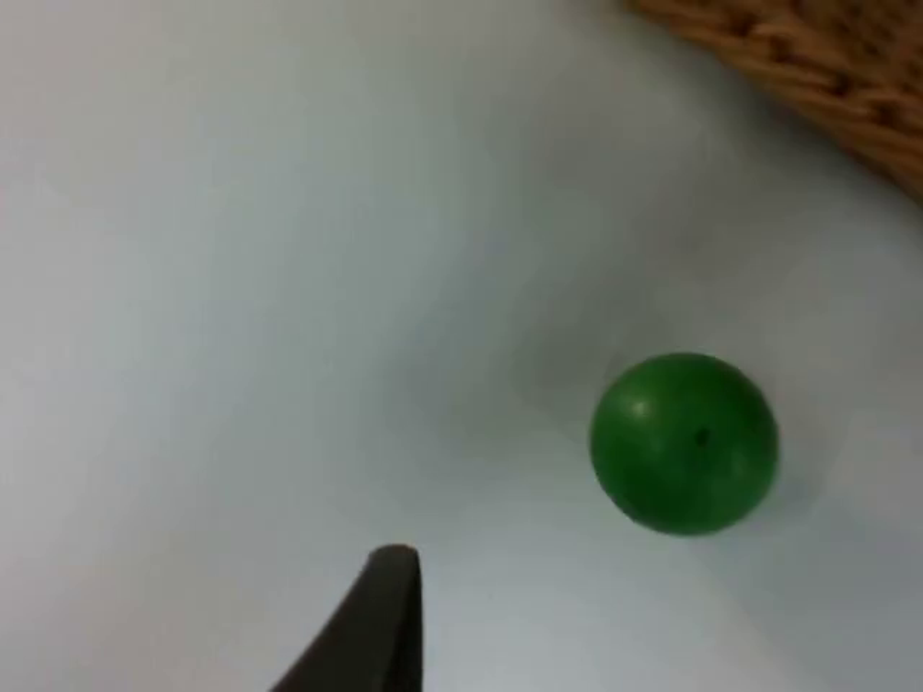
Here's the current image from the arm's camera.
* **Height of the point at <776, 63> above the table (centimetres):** 5.3
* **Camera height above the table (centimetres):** 23.6
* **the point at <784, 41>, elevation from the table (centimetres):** 5.6
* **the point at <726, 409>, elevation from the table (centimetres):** 3.7
